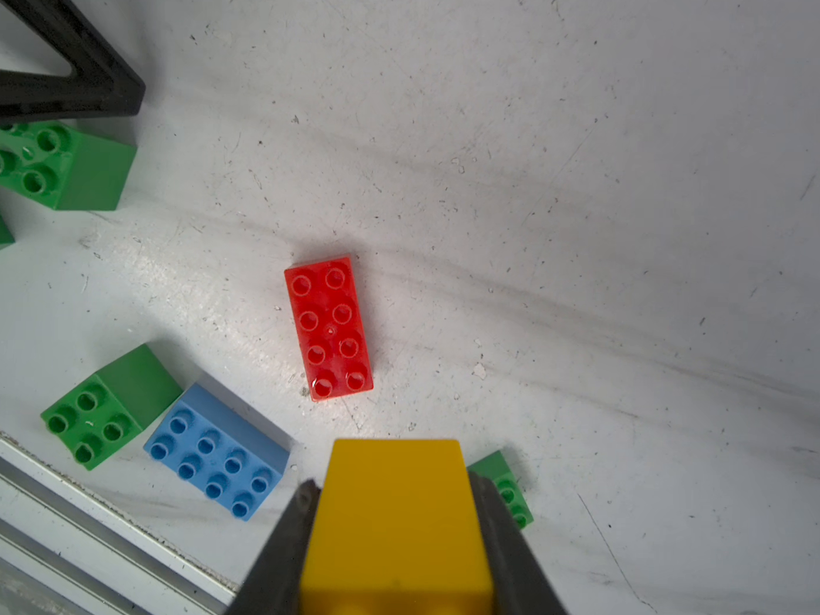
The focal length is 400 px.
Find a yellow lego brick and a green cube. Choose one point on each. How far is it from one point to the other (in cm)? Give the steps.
Yellow lego brick: at (395, 563), depth ≈ 6.9 cm
Green cube: at (114, 404), depth ≈ 17.2 cm
Gap across the image ≈ 12.2 cm
Depth gap = 17.2 - 6.9 = 10.3 cm
Straight-line distance = √(gap across the image² + depth gap²) = √(12.2² + 10.3²) = 16.0 cm
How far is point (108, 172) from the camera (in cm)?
17.8
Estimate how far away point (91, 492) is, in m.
0.21
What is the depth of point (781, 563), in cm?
25.3
